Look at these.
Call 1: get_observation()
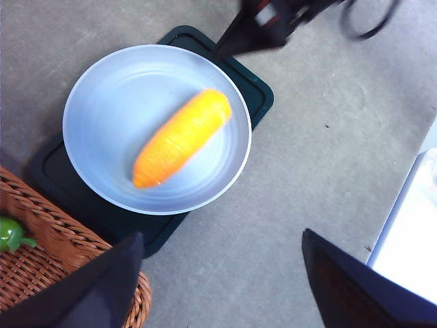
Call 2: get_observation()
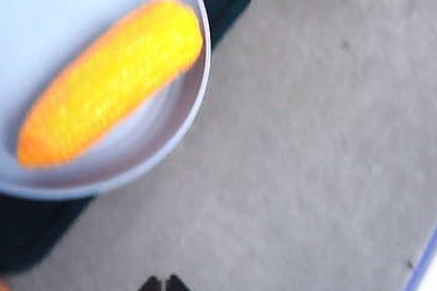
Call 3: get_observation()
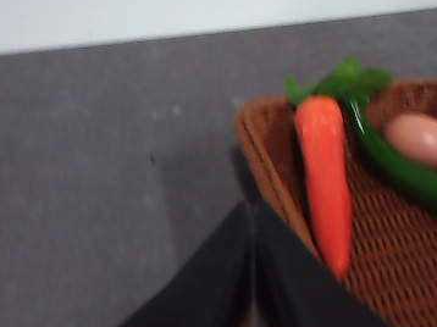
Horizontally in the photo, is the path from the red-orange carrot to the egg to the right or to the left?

right

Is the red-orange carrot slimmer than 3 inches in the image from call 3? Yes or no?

Yes

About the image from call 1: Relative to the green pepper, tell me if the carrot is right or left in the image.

right

